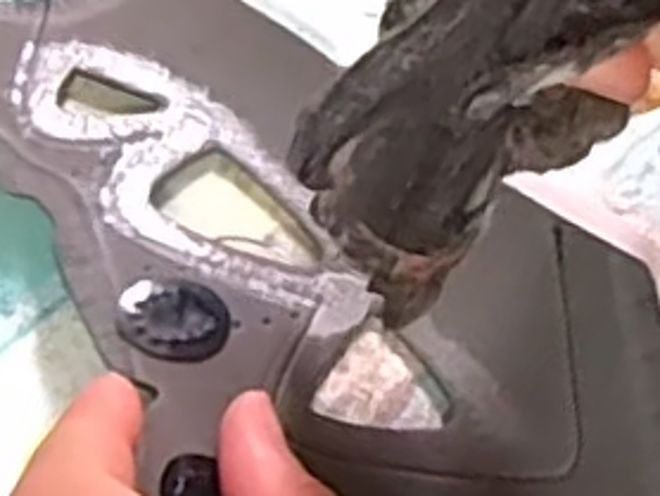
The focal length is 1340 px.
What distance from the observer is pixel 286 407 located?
0.919 ft

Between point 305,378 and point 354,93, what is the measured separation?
98mm

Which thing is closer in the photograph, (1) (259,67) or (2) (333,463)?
(2) (333,463)

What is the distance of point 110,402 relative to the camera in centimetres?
23.8

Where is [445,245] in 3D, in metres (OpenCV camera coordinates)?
(0.021, 0.000, 0.250)

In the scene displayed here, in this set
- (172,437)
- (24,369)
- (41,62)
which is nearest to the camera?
(172,437)

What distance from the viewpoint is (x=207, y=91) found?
0.321 meters

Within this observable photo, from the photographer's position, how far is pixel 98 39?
12.80 inches

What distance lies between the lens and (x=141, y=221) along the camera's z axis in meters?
0.296

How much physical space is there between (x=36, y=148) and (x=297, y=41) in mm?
70

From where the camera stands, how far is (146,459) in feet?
0.837

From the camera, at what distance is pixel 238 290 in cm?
29.4

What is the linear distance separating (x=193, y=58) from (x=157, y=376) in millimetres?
89

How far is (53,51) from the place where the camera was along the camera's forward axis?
32.2 cm

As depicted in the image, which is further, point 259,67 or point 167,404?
point 259,67

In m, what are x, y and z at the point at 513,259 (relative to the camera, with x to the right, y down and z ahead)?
(0.041, 0.003, 0.297)

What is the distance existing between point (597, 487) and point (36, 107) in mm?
152

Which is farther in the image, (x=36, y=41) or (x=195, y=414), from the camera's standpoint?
(x=36, y=41)

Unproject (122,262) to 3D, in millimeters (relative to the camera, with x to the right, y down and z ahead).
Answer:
(-45, 3, 287)

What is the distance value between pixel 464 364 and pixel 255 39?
9.7cm

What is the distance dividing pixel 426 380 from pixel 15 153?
0.343 feet

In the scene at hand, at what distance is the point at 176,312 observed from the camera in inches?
11.10

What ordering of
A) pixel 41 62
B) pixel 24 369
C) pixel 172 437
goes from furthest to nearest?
pixel 41 62
pixel 24 369
pixel 172 437
